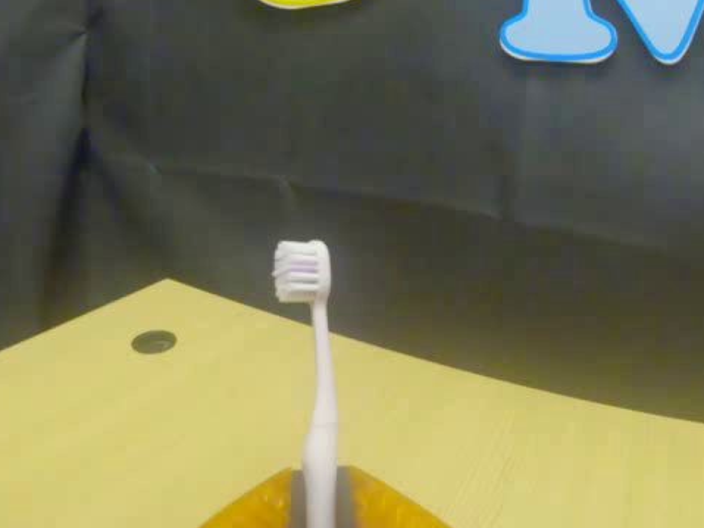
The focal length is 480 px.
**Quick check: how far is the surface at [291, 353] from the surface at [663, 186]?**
0.409 metres

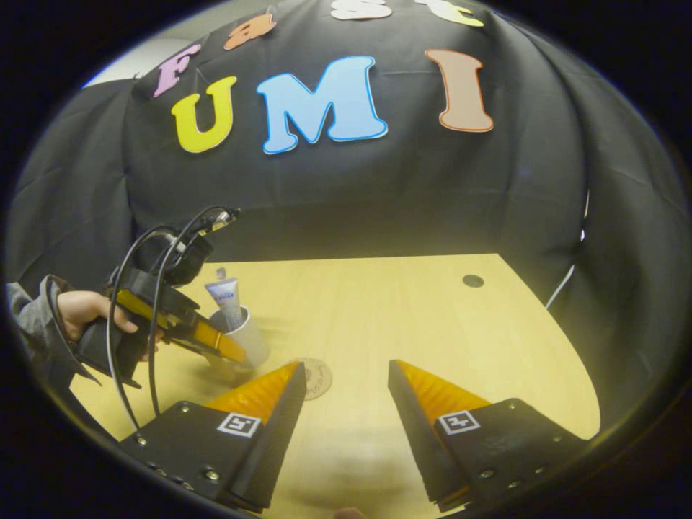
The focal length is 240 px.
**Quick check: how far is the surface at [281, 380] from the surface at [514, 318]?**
0.409 metres

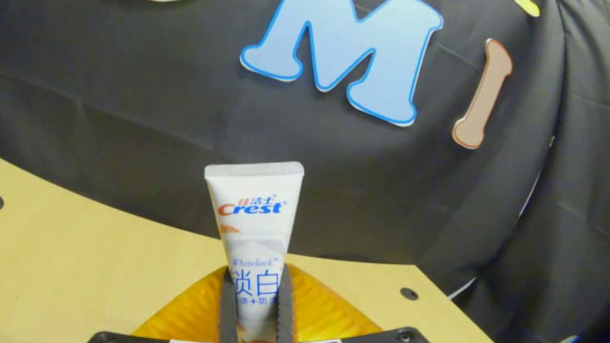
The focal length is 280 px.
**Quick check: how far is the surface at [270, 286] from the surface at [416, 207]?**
0.639 metres

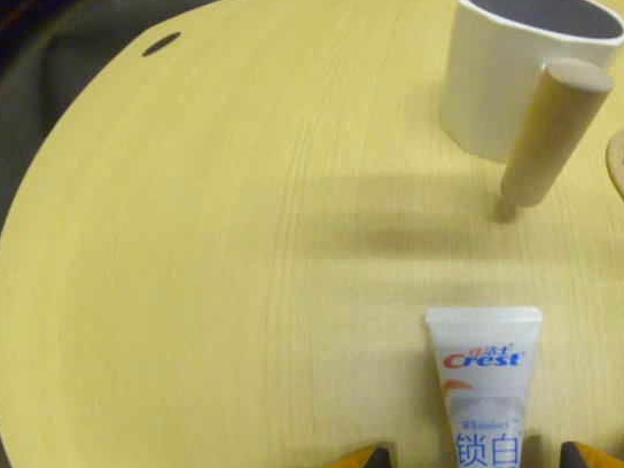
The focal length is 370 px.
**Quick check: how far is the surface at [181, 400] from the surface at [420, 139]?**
0.228 metres

